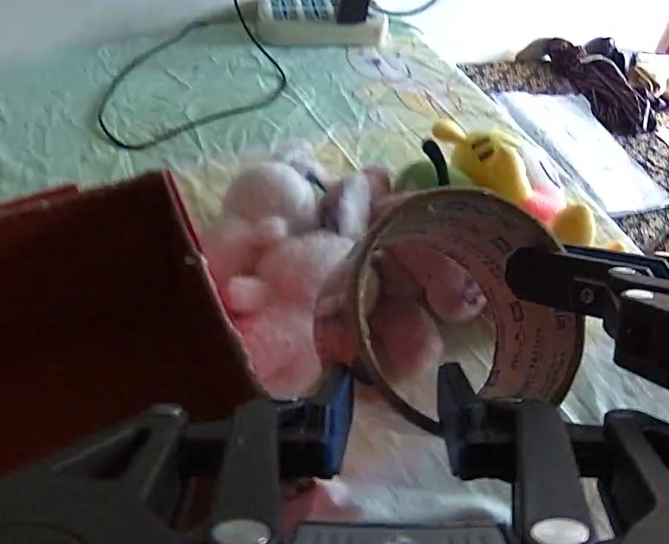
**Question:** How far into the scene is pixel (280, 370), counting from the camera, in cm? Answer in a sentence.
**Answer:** Pixel (280, 370) is at a depth of 33.1 cm.

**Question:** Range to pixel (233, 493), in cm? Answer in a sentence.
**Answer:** The depth at pixel (233, 493) is 7.2 cm.

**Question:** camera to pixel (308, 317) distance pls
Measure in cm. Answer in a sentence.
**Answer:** Measured from the camera, pixel (308, 317) is 32.8 cm away.

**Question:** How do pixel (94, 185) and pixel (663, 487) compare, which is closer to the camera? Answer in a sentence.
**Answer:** Weighing pixel (94, 185) against pixel (663, 487) for camera distance, the nearer is pixel (663, 487).

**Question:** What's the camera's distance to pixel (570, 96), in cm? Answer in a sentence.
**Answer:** Pixel (570, 96) lies at roughly 86.9 cm from the camera.

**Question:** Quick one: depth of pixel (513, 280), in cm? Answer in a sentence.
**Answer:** Pixel (513, 280) sits 17.2 cm from the camera.

